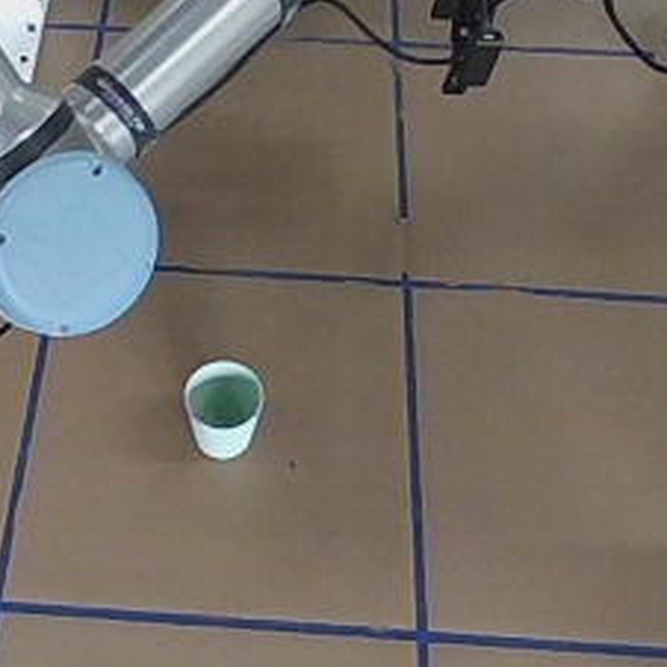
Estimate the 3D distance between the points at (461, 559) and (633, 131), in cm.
63.6
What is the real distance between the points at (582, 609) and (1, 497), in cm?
56.8
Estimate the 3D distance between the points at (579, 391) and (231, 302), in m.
0.385
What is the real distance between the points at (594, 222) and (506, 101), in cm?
21.1
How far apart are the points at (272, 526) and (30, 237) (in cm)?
51.7
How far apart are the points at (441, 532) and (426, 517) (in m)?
0.020
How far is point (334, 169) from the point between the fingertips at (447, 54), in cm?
29.0
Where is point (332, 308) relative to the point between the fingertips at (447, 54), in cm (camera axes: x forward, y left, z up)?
15.2, 9.4, -24.9
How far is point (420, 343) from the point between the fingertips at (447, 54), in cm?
31.1
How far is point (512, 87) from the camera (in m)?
1.422
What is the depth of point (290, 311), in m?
1.218
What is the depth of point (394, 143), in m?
1.359
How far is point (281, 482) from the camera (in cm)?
109.3
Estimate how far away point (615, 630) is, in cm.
100.9
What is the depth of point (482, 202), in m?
1.301
